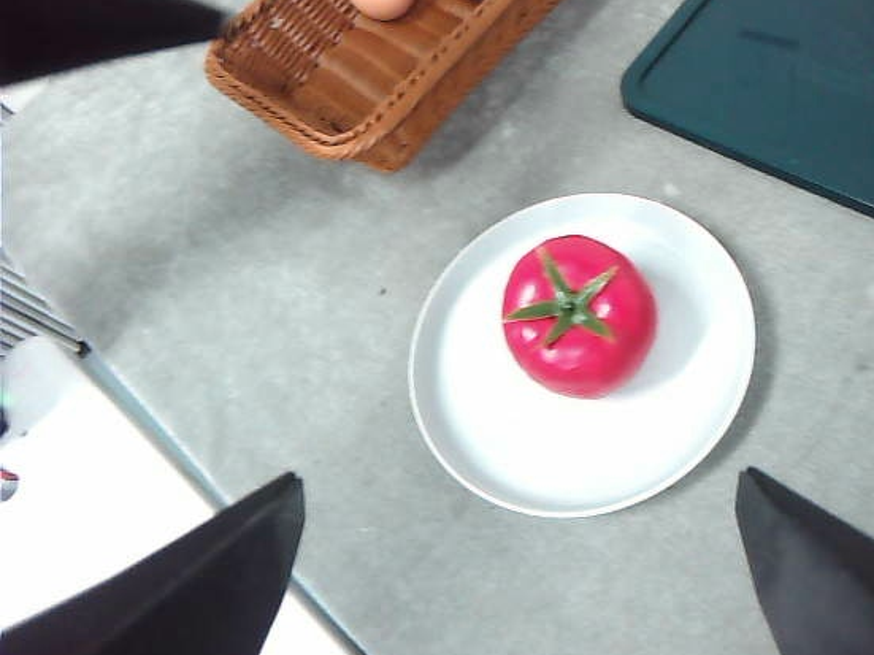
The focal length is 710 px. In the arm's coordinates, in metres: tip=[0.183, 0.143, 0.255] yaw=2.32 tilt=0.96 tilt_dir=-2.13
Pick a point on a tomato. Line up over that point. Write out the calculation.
Tomato: at (579, 316)
Spot straight below the gripper: (701, 653)
Offset right in the picture ≈ -0.030 m
Offset up in the picture ≈ 0.138 m
Picture right, in the arm's axes = (cos(yaw), sin(yaw)) = (cos(2.32), sin(2.32)) = (-0.681, 0.732)
Picture up, in the arm's axes = (-sin(yaw), cos(yaw)) = (-0.732, -0.681)
Move = offset right × picture right + offset up × picture up = -0.030 × (-0.681, 0.732) + 0.138 × (-0.732, -0.681) = (-0.081, -0.116) m
Target = tip + move = (0.183, 0.143) + (-0.081, -0.116) = (0.102, 0.027) m
Length of the move = √((-0.081)² + (-0.116)²) = 0.141 m
Lined up before the move (within 0.02 m)? 0.141 ≥ 0.02, so no
